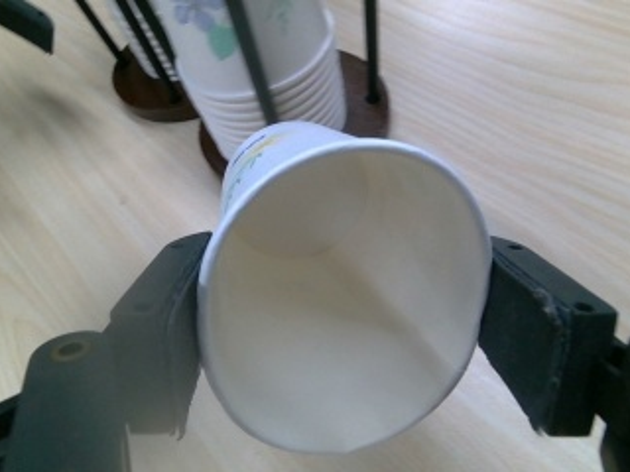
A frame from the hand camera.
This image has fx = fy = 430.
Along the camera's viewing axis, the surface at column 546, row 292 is 2.9 inches out.
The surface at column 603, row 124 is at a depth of 8.2 inches.
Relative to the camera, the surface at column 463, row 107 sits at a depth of 9.1 inches.
